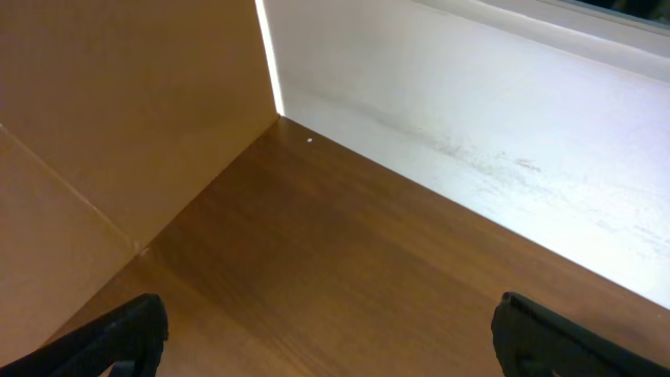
how far is it the spot at (221, 227) to the spot at (388, 262)
Answer in inches. Tell me briefly.
About 12.9 in apart.
how far is it the spot at (405, 163) to the spot at (271, 155)
Answer in inches. Tell me briefly.
About 11.6 in apart.
how far is it the spot at (401, 156) to the spot at (513, 72)
Answer in inches. Tell me briefly.
About 11.0 in apart.
